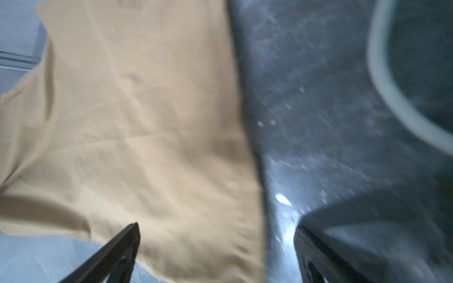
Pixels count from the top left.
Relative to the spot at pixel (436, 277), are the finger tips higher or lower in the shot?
higher
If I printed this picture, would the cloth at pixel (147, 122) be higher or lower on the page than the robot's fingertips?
higher
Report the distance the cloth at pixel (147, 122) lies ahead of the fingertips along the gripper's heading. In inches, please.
2.8 inches
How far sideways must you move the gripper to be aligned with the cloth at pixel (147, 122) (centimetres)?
6.0 centimetres to the left
